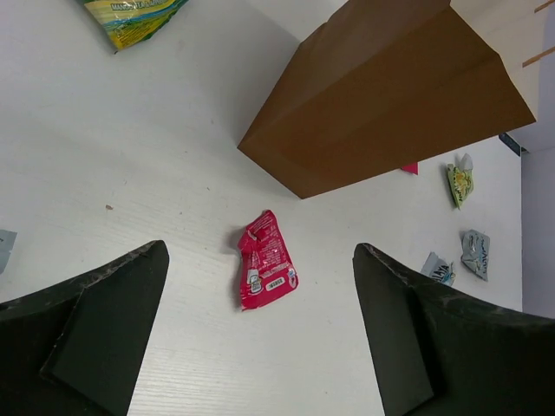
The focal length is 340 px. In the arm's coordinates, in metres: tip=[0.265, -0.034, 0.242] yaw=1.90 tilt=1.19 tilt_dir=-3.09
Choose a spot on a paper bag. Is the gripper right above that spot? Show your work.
Paper bag: at (390, 95)
Going straight down, the gripper lands at: (137, 270)
Offset right in the image: about 0.132 m
Offset up in the image: about 0.130 m
Image right, in the arm's axes = (cos(yaw), sin(yaw)) = (cos(1.90), sin(1.90)) = (-0.323, 0.946)
Image up, in the arm's axes = (-sin(yaw), cos(yaw)) = (-0.946, -0.323)
Move = offset right * image right + offset up * image up = 0.132 * (-0.323, 0.946) + 0.130 * (-0.946, -0.323) = (-0.166, 0.083) m
New position = tip + move = (0.265, -0.034) + (-0.166, 0.083) = (0.099, 0.049) m
Length of the move = sqrt((-0.166)^2 + 0.083^2) = 0.186 m
Lined up (within 0.02 m)? 0.186 >= 0.02, so no
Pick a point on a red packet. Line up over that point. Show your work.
Red packet: at (264, 260)
Going straight down, the gripper lands at: (137, 270)
Offset right in the image: about 0.140 m
Offset up in the image: about 0.016 m
Image right, in the arm's axes = (cos(yaw), sin(yaw)) = (cos(1.90), sin(1.90)) = (-0.323, 0.946)
Image up, in the arm's axes = (-sin(yaw), cos(yaw)) = (-0.946, -0.323)
Move = offset right * image right + offset up * image up = 0.140 * (-0.323, 0.946) + 0.016 * (-0.946, -0.323) = (-0.060, 0.127) m
New position = tip + move = (0.265, -0.034) + (-0.060, 0.127) = (0.205, 0.093) m
Length of the move = sqrt((-0.060)^2 + 0.127^2) = 0.140 m
Lined up to begin with (within 0.02 m)? 0.140 >= 0.02, so no
